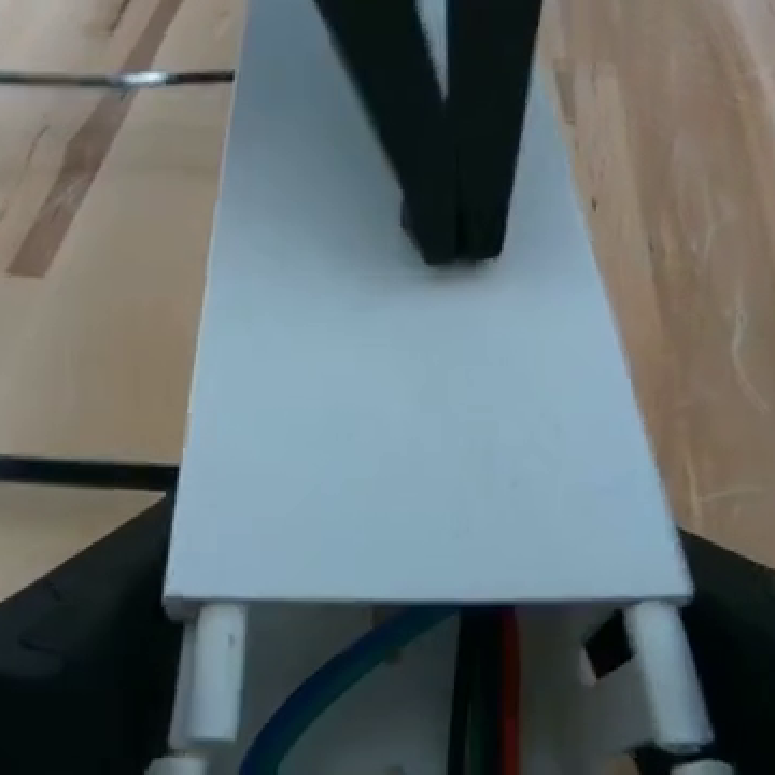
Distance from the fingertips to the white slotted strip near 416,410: 27 millimeters.
